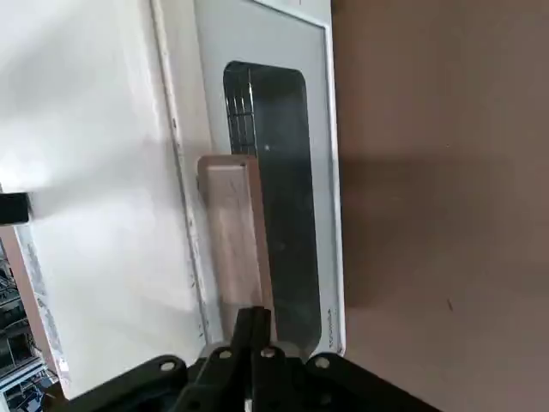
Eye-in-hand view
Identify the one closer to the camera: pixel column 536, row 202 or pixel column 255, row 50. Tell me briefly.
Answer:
Pixel column 255, row 50 is closer.
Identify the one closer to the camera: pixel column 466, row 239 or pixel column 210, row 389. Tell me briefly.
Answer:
Pixel column 210, row 389 is closer.
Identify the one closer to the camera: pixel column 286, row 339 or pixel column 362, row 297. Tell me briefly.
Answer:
Pixel column 286, row 339 is closer.
